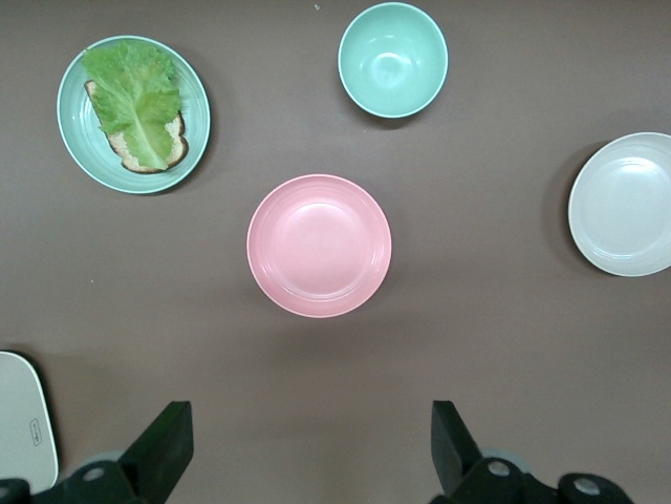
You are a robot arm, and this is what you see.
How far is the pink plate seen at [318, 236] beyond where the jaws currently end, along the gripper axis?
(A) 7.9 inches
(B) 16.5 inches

B

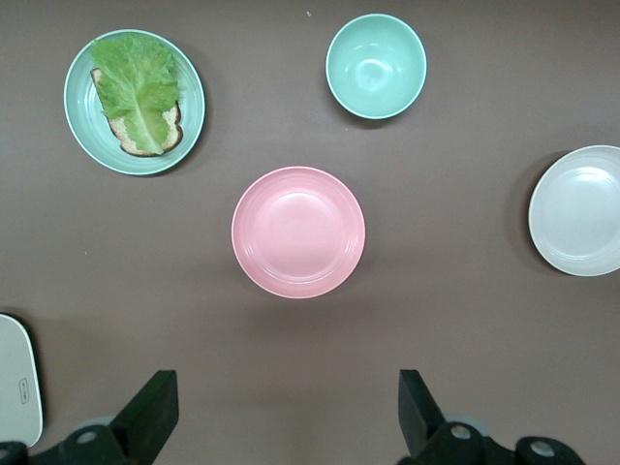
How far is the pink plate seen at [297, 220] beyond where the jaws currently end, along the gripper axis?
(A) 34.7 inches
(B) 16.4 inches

B

